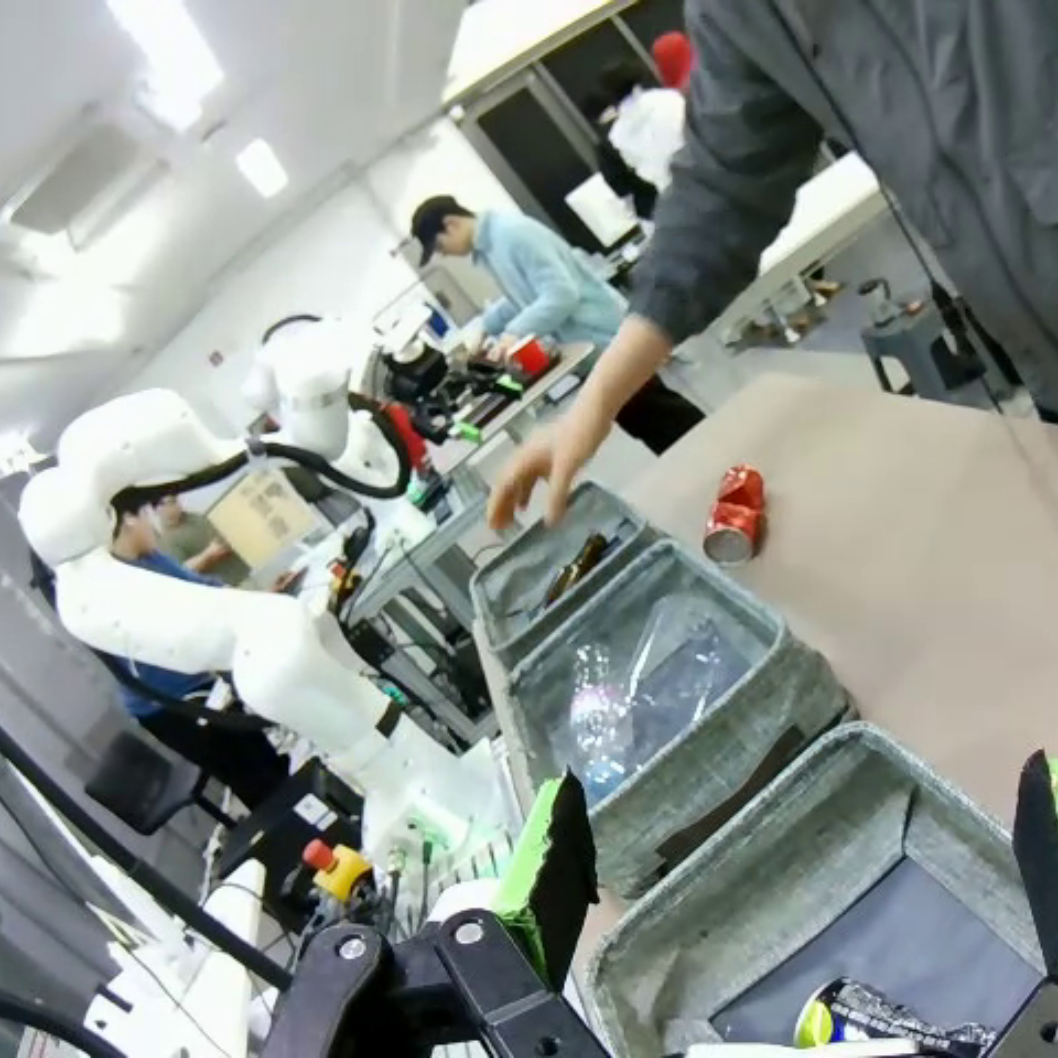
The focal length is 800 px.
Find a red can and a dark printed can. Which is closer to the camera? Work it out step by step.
Red can: pixel (739, 508), depth ≈ 81.2 cm
Dark printed can: pixel (843, 1012), depth ≈ 32.7 cm
Comparison: 32.7 < 81.2
Closer to the camera: dark printed can
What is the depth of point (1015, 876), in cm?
36.0
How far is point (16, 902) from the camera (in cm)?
242.0
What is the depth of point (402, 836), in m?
0.991
